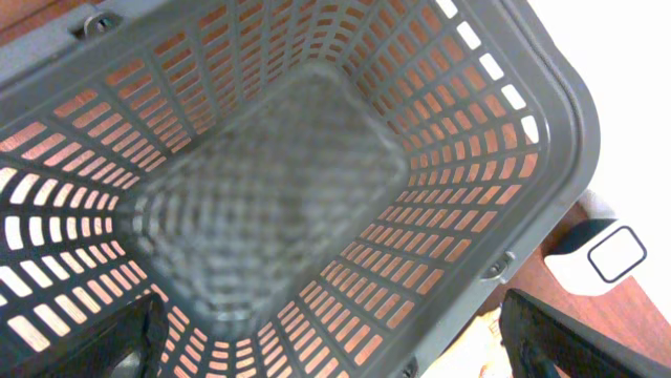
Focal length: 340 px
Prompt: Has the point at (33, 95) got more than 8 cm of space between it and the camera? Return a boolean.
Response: true

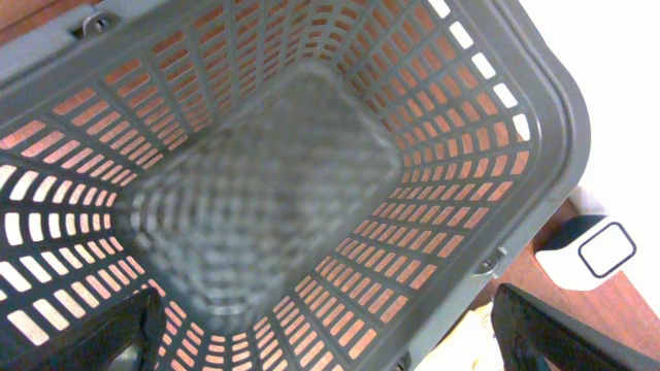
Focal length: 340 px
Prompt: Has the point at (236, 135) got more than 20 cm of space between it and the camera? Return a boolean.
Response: true

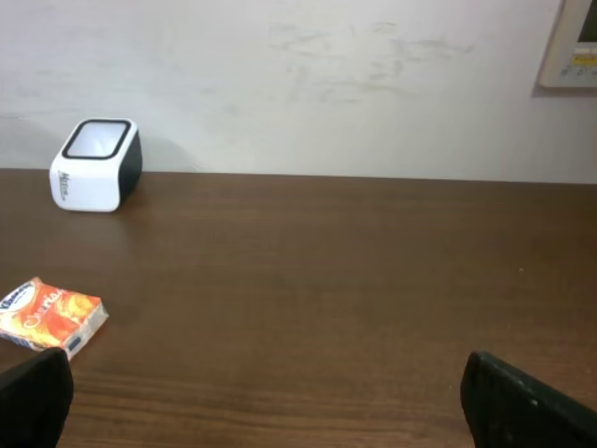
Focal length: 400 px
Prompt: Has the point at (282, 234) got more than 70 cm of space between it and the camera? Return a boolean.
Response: false

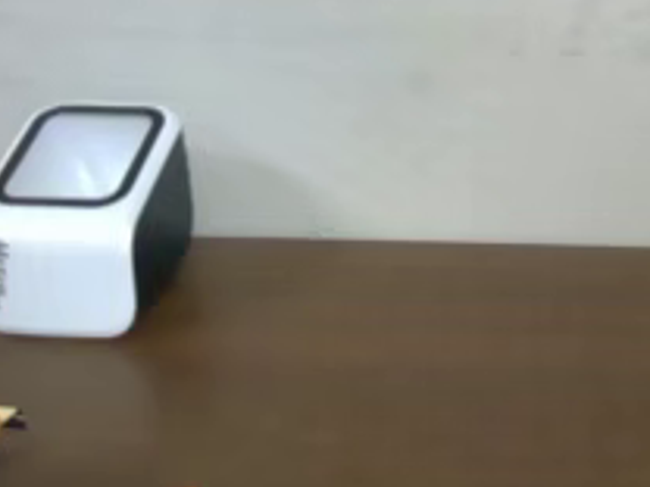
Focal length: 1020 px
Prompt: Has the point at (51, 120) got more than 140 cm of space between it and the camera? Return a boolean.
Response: false

